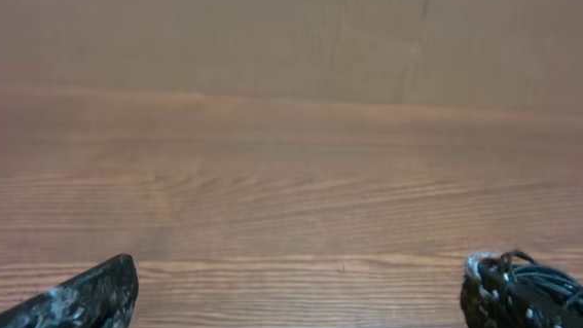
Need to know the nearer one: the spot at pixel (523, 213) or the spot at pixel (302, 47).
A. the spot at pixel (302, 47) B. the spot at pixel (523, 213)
B
